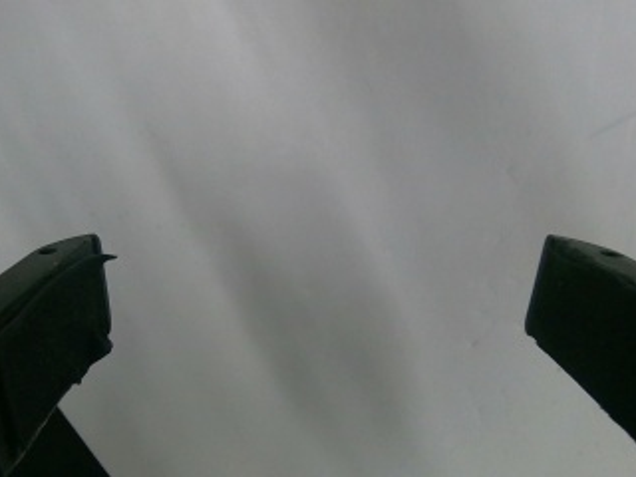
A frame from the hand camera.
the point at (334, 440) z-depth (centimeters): 16
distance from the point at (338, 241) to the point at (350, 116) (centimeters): 4
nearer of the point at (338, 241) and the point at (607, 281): point at (607, 281)
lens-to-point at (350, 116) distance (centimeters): 14
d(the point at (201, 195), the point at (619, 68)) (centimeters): 14
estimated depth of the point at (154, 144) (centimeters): 13
